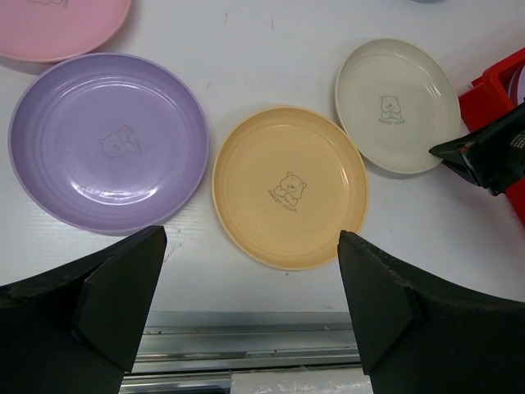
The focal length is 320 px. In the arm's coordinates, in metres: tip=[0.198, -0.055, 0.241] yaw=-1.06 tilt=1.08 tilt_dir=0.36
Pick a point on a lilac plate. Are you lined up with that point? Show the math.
Lilac plate: pixel (110, 139)
Spot straight below the gripper: (203, 248)
Gap right in the picture ≈ -0.109 m
Gap up in the picture ≈ 0.118 m
Picture right, in the arm's axes = (cos(yaw), sin(yaw)) = (cos(-1.06), sin(-1.06)) = (0.489, -0.872)
Picture up, in the arm's axes = (-sin(yaw), cos(yaw)) = (0.872, 0.489)
Move = gap right · picture right + gap up · picture up = -0.109 · (0.489, -0.872) + 0.118 · (0.872, 0.489) = (0.050, 0.153) m
Target = tip + move = (0.198, -0.055) + (0.050, 0.153) = (0.248, 0.098) m
Distance to move = √(0.050² + 0.153²) = 0.161 m
Lined up (within 0.02 m)? 0.161 ≥ 0.02, so no
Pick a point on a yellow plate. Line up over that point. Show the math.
Yellow plate: pixel (290, 185)
Spot straight below the gripper: (203, 248)
Gap right in the picture ≈ 0.105 m
Gap up in the picture ≈ 0.080 m
Picture right, in the arm's axes = (cos(yaw), sin(yaw)) = (cos(-1.06), sin(-1.06)) = (0.489, -0.872)
Picture up, in the arm's axes = (-sin(yaw), cos(yaw)) = (0.872, 0.489)
Move = gap right · picture right + gap up · picture up = 0.105 · (0.489, -0.872) + 0.080 · (0.872, 0.489) = (0.121, -0.052) m
Target = tip + move = (0.198, -0.055) + (0.121, -0.052) = (0.319, -0.107) m
Distance to move = √(0.121² + (-0.052)²) = 0.132 m
Lined up before the move (within 0.02 m)? 0.132 ≥ 0.02, so no
